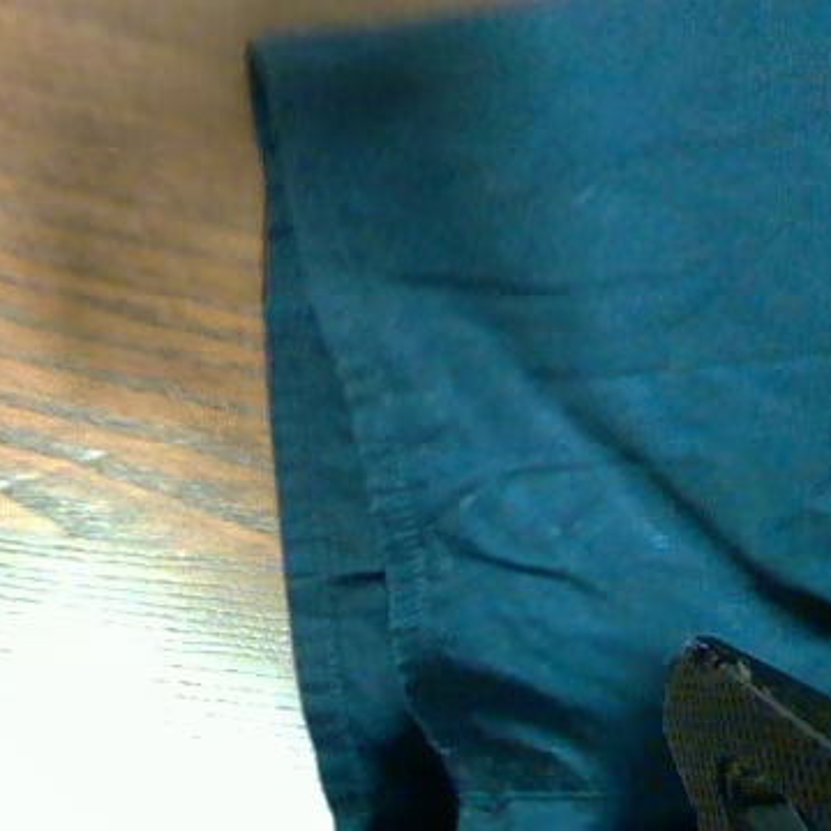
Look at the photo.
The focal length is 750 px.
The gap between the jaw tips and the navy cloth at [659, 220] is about 21.0 cm.
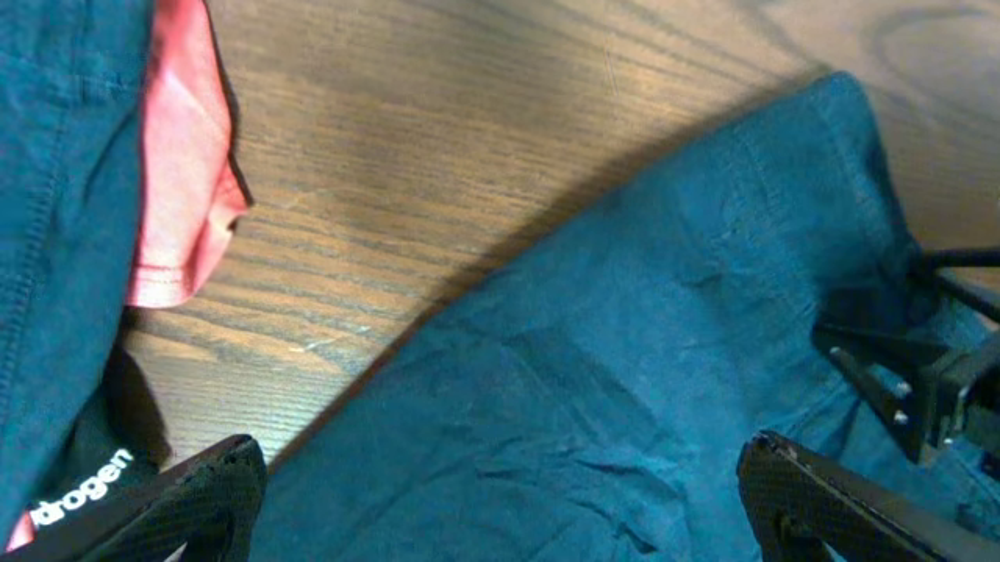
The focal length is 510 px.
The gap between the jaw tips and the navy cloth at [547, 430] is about 18.0 cm.
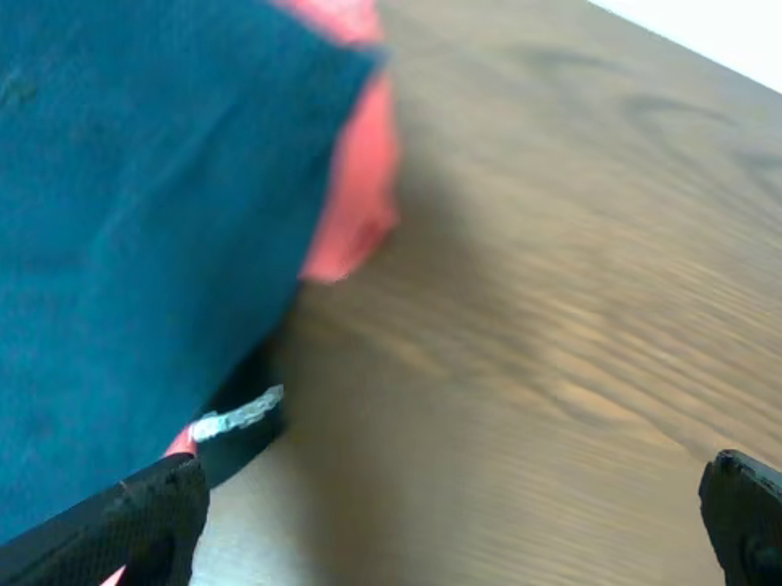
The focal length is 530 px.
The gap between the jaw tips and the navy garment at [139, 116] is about 24.0 cm.
